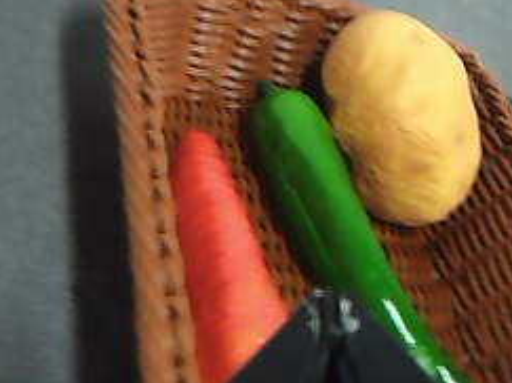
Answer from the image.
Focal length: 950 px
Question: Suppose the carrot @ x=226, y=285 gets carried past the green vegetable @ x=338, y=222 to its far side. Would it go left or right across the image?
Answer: Right.

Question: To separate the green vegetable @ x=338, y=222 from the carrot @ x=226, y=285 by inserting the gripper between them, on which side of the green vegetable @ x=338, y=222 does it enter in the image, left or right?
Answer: Left.

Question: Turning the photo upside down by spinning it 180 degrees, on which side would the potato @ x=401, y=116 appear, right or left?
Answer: Left.

